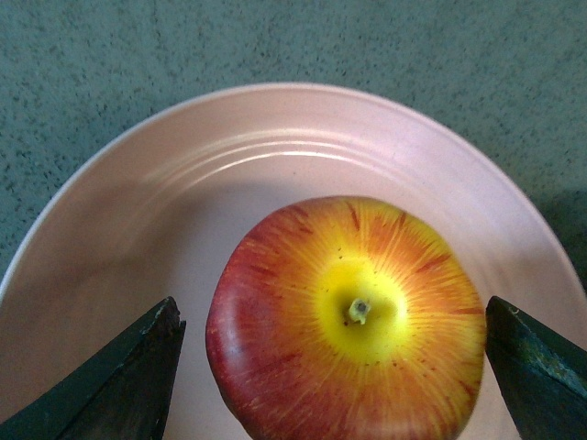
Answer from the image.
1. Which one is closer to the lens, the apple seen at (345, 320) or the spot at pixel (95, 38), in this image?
The apple seen at (345, 320).
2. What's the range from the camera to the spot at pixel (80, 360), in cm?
11.7 centimeters.
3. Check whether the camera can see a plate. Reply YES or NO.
YES.
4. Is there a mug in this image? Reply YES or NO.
NO.
